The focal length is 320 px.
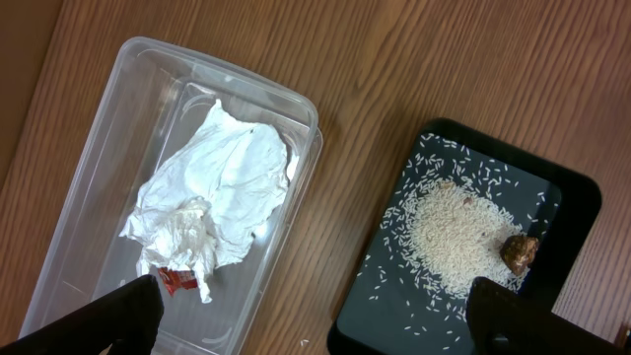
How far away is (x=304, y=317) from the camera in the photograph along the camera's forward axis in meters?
0.374

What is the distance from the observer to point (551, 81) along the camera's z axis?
0.344 metres

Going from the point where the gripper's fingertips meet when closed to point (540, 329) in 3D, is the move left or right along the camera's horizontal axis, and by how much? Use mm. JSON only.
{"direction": "right", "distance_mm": 47}

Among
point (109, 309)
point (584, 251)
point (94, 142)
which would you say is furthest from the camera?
point (584, 251)

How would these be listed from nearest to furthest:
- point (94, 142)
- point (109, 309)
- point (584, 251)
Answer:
point (109, 309), point (94, 142), point (584, 251)

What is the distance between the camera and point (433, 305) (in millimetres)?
355

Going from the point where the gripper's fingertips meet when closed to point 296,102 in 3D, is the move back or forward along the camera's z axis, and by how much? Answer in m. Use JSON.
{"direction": "forward", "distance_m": 0.173}

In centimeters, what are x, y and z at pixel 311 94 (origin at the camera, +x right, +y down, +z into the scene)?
(-0.2, -9.4, 36.8)

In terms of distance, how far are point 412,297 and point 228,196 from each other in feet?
0.775

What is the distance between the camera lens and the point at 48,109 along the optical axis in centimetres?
40.2

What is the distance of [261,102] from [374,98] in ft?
0.415

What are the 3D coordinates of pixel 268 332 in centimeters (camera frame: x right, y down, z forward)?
(-5.2, 18.6, 37.8)

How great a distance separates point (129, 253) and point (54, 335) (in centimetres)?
37.6

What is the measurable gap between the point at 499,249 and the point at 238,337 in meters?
0.314

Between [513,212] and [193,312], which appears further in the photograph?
[193,312]

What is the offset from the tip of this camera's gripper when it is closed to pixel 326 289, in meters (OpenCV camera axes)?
(0.017, 0.096, 0.276)

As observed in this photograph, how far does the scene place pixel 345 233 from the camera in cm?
36.8

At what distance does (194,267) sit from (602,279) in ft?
1.437

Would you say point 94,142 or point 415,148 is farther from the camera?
point 415,148

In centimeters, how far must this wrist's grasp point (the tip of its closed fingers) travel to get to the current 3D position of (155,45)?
27.2

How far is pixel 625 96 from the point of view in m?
0.338

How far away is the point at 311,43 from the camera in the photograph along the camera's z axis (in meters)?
0.368

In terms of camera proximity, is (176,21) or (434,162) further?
(176,21)

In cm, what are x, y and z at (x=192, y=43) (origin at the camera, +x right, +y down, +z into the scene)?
(-14.4, -15.9, 38.1)

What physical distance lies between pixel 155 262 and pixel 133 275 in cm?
11.4

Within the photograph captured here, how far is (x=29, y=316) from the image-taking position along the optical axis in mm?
293

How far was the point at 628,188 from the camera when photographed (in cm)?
33.9
